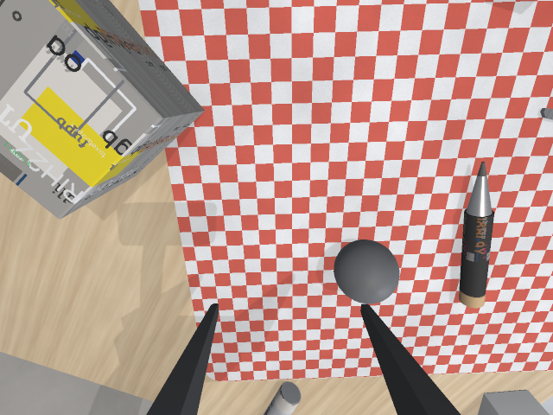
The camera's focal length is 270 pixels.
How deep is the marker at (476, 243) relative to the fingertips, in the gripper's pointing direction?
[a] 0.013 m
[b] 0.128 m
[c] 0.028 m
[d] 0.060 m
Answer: [d]
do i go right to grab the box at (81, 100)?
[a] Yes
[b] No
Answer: [b]
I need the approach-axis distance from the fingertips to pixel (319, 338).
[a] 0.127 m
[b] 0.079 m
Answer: [b]
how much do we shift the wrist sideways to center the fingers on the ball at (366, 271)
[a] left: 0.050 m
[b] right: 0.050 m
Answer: [b]
